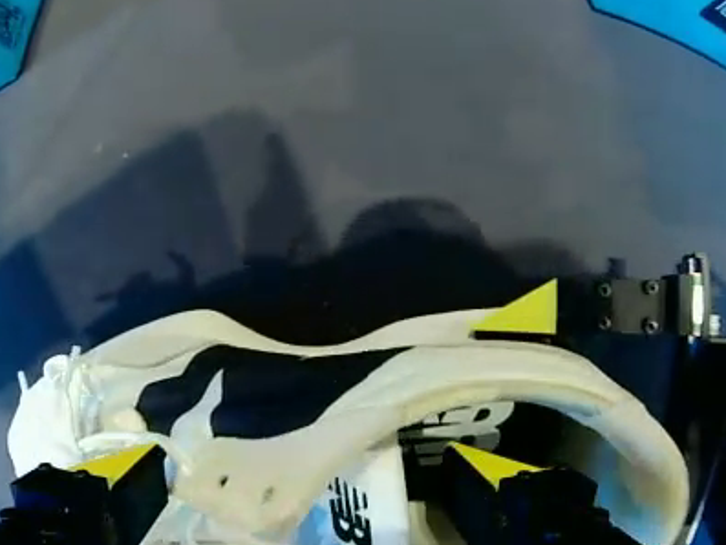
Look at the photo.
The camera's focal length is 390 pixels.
[request] Measure the surface at (x=485, y=512) to the pale insole at (x=355, y=518), straight line. [centimeters] Roughly is fine.
[reply] 4
[request] Next, the distance between the surface at (x=28, y=427) and the surface at (x=505, y=379). [centimeters] Roughly is fine.
[reply] 20
[request] Identify whichever of the pale insole at (x=355, y=518) and the surface at (x=218, y=145) lies farther from the camera.
[reply] surface at (x=218, y=145)
[request] Farther one, the surface at (x=28, y=427) or the surface at (x=401, y=72)?
[reply] surface at (x=401, y=72)
[request] Estimate the distance between the camera and the surface at (x=41, y=399). [centimeters] Roughly is fine.
[reply] 12
[request] Can you tell me which is farther away, the surface at (x=505, y=379) or the surface at (x=192, y=240)?
[reply] surface at (x=192, y=240)
[request] Looking at this photo, what's the depth of the surface at (x=485, y=512) (centimeters)? Roughly is fine.
[reply] 8
[request] In three-dimensional space, how far apart are the surface at (x=192, y=240) and the surface at (x=41, y=399) (centimeters)? Roughly is fine.
[reply] 11
